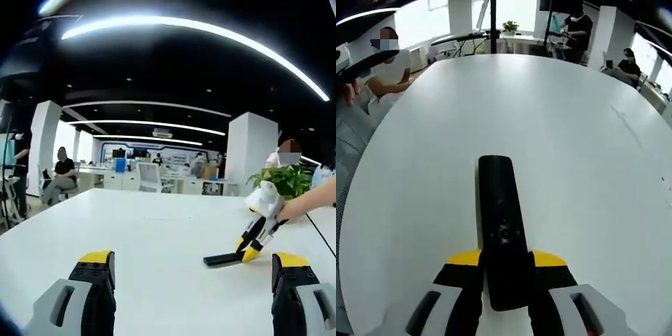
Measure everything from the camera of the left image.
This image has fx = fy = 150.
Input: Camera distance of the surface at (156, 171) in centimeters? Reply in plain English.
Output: Approximately 214.1 centimeters.
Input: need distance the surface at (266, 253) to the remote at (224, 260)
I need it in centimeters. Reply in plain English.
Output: roughly 15.2 centimeters
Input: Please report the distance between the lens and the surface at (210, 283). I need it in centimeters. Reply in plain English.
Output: Roughly 22.4 centimeters.
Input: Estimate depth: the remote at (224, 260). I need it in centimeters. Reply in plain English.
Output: 28.8 centimeters.
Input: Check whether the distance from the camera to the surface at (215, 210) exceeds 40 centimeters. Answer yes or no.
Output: yes
